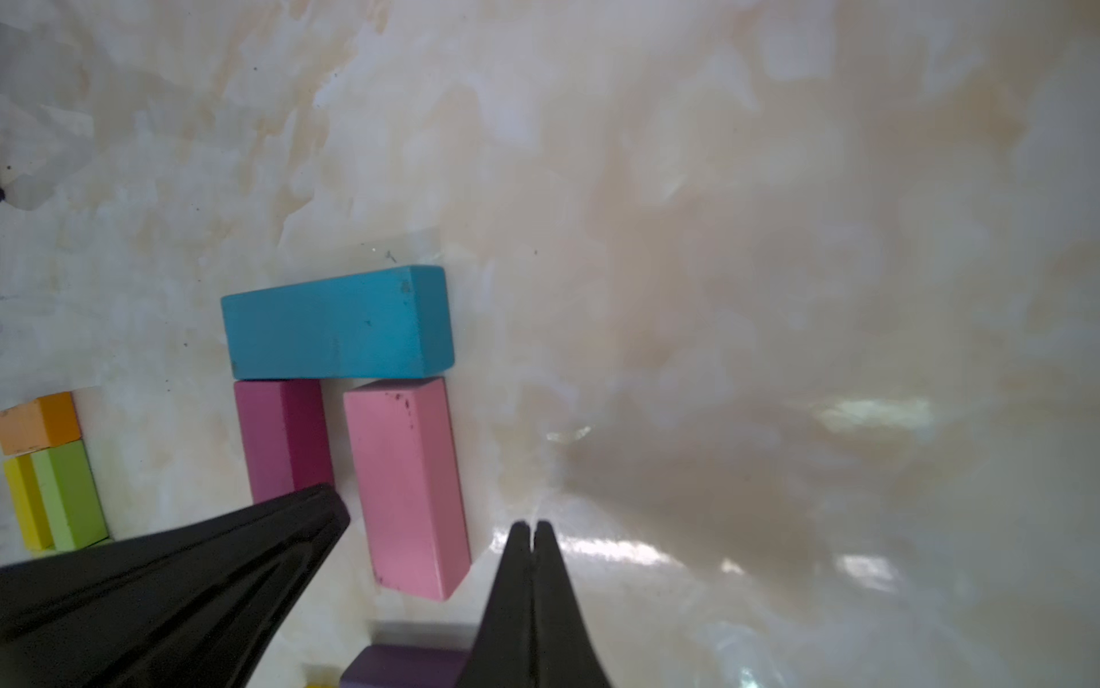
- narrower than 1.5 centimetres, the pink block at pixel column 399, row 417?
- no
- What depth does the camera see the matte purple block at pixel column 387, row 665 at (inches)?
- 5.4 inches
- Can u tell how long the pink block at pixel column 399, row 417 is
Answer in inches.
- 2.4 inches
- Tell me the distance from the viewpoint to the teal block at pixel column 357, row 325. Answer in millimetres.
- 113 millimetres
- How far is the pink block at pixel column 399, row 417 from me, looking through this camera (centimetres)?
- 10.9 centimetres
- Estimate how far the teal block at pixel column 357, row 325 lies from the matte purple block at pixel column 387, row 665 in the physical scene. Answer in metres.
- 0.114 metres
